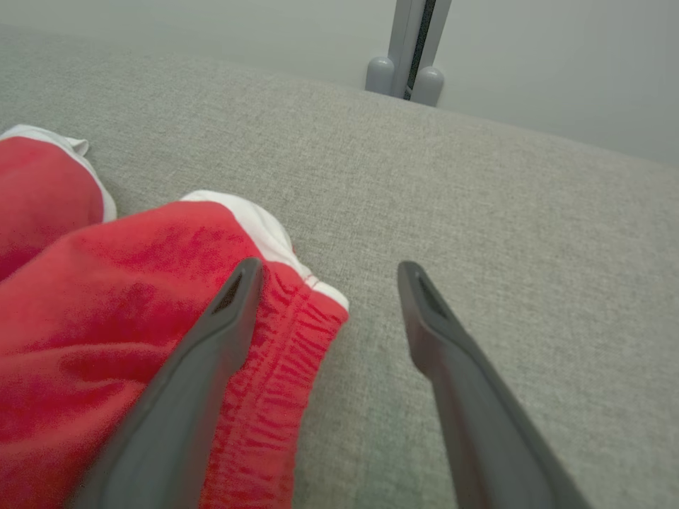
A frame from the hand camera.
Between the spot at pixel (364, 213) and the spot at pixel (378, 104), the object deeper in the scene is the spot at pixel (378, 104).
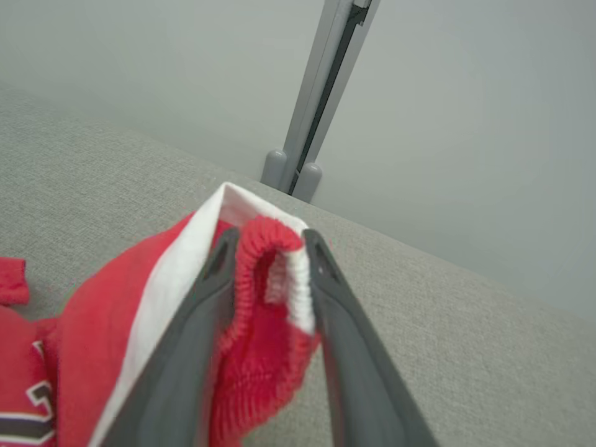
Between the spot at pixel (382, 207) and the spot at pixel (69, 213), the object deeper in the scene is the spot at pixel (382, 207).
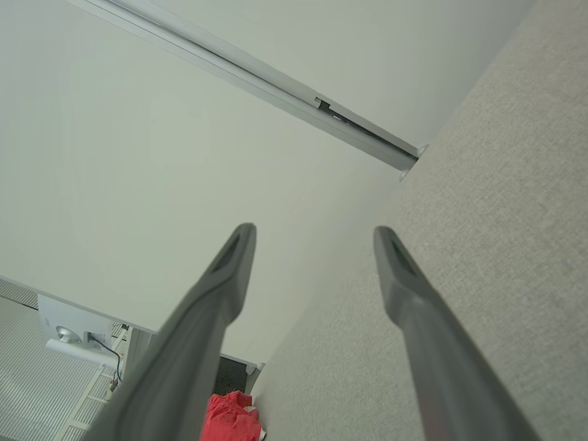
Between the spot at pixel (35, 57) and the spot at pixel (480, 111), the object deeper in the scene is the spot at pixel (35, 57).
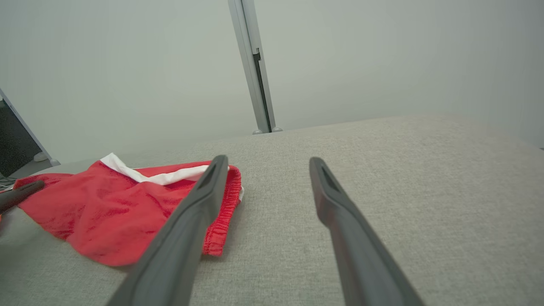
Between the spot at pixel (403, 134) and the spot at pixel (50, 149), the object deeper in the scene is the spot at pixel (50, 149).
